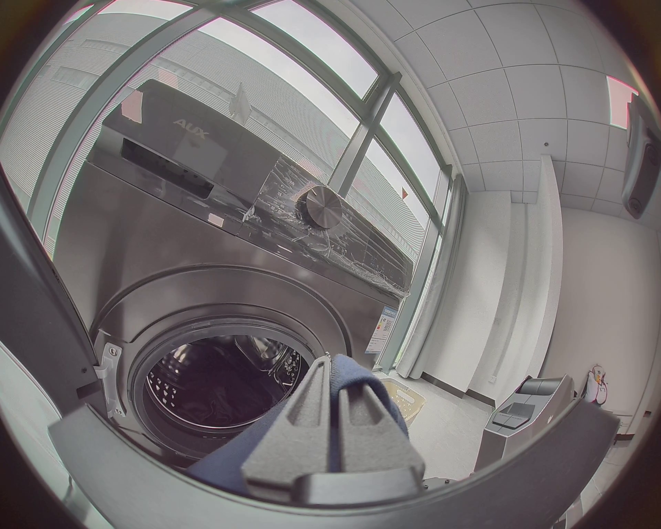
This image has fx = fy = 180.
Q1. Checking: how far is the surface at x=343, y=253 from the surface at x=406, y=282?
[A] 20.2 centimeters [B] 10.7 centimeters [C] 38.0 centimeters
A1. A

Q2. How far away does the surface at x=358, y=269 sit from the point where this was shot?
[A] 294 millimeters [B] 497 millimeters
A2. A

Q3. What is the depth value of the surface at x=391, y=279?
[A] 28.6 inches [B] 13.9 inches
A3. B

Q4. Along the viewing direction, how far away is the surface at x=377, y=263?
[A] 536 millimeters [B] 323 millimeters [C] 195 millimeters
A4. B

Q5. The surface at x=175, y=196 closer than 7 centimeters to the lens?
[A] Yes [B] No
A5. B

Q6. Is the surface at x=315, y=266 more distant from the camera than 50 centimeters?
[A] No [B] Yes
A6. A

